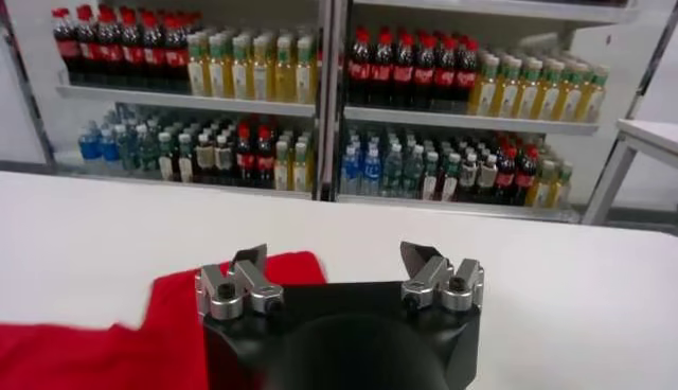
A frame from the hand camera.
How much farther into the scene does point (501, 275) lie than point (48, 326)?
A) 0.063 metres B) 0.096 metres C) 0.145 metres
B
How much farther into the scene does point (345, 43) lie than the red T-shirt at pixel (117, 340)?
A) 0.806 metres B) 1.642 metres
A
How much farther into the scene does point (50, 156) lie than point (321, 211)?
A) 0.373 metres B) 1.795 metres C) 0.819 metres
C
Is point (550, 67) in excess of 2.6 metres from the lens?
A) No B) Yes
A
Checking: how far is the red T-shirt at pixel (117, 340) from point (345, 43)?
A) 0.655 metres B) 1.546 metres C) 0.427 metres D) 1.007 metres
D
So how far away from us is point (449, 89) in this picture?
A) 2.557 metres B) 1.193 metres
B
